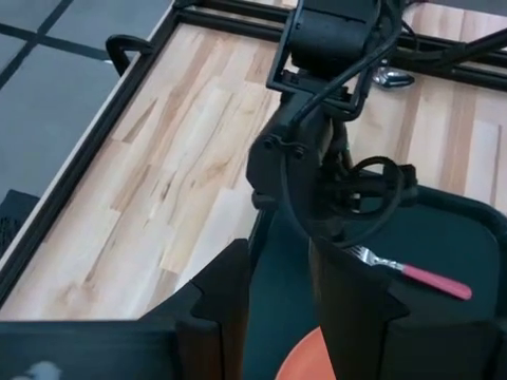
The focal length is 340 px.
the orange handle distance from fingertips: 432 mm
